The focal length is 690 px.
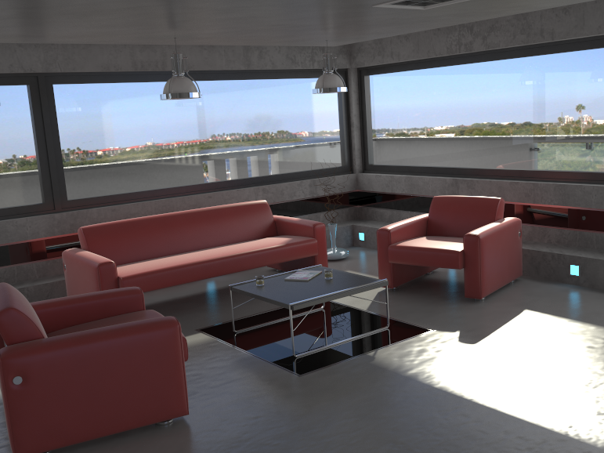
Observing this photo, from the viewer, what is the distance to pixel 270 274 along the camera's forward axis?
27.3 ft

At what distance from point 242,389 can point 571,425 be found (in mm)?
2187

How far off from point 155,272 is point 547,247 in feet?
13.4

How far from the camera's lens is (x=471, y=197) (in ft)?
24.2

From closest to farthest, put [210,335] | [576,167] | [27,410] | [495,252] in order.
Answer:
[27,410]
[210,335]
[495,252]
[576,167]

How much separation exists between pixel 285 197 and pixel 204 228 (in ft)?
6.22

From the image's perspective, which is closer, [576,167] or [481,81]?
[576,167]

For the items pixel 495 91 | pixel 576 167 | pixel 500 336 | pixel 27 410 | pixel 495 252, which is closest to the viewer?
pixel 27 410

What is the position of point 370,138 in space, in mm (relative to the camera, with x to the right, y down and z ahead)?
(984, -1270, 9997)

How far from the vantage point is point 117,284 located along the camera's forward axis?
643cm

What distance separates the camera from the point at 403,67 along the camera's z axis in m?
9.16

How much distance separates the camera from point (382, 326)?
6.05 meters

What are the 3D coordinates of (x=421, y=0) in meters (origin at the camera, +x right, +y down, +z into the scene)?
(0.89, -1.68, 5.16)

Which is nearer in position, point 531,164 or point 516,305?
point 516,305

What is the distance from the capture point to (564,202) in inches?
288

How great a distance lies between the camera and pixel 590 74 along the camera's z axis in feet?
23.2

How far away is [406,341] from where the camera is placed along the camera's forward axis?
561cm

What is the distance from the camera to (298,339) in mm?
5863

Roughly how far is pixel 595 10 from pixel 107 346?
5.56 metres

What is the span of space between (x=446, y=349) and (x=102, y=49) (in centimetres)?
503

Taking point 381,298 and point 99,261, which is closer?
point 99,261

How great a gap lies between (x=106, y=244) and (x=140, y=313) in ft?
7.34

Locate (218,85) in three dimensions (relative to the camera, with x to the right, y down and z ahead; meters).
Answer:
(-1.04, -1.77, 8.81)
